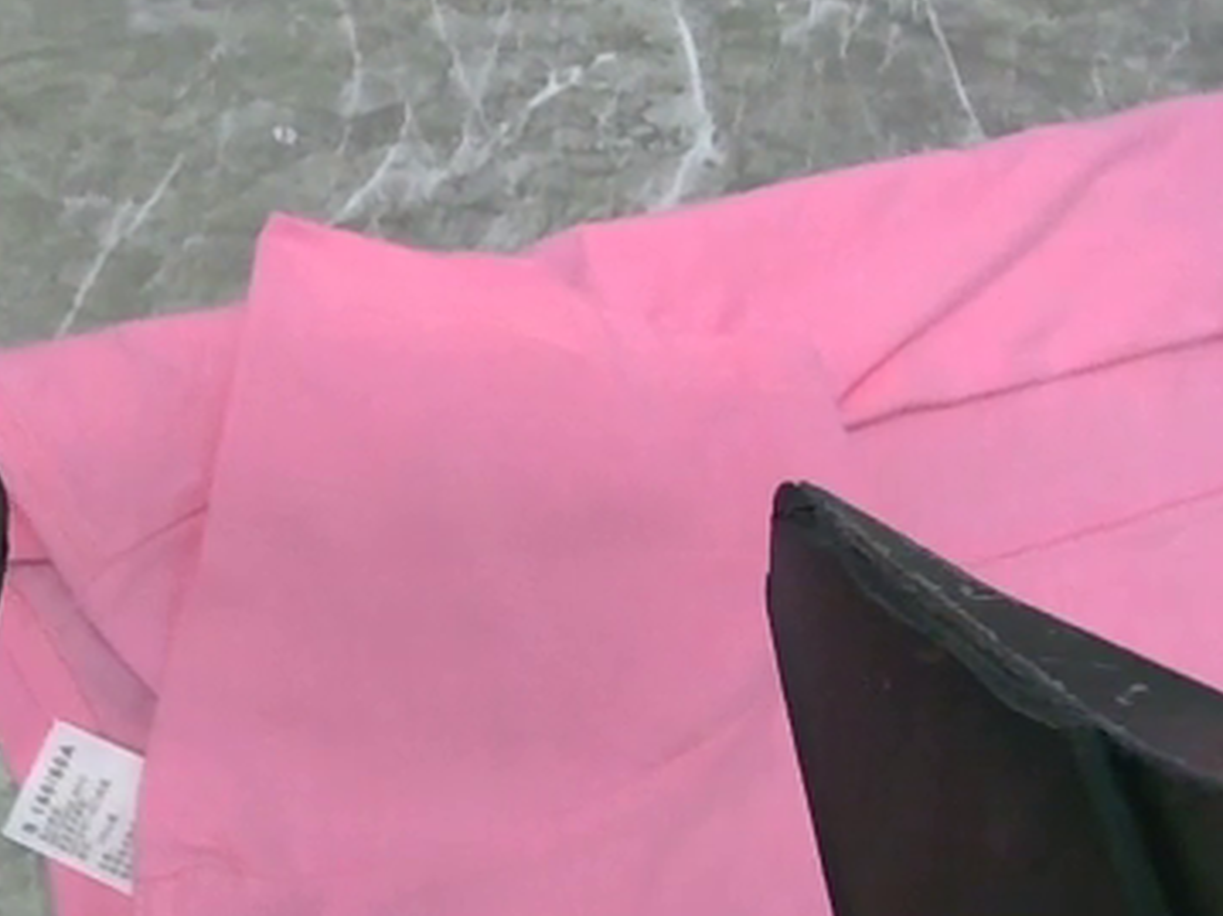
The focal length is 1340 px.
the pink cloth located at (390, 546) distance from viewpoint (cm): 37.0
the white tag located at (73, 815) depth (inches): 13.0
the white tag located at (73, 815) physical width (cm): 2.9
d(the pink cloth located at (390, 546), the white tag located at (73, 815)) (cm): 10.7
